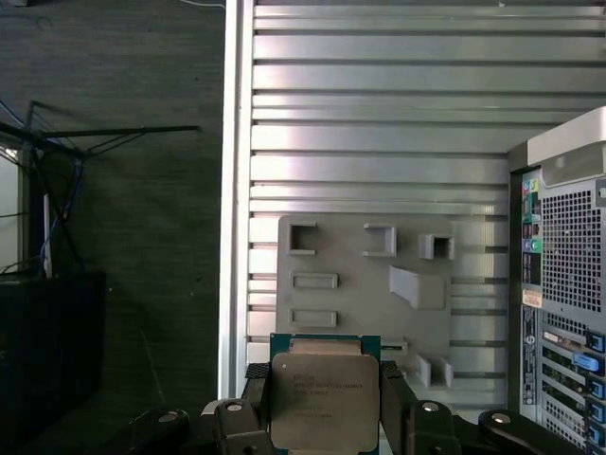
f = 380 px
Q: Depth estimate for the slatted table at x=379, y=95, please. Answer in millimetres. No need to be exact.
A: 485 millimetres or so.
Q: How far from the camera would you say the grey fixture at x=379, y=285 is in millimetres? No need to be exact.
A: Somewhere near 471 millimetres.
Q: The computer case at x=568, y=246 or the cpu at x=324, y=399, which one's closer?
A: The cpu is nearer the lens.
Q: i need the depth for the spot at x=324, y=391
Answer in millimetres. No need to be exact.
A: It's 149 millimetres away.
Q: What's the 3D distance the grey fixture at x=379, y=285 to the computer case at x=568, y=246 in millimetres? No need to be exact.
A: Roughly 204 millimetres in a straight line.
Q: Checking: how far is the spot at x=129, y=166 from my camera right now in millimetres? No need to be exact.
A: About 1366 millimetres.
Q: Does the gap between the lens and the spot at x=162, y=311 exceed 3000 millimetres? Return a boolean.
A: false
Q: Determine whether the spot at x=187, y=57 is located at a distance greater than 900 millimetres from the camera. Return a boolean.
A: true
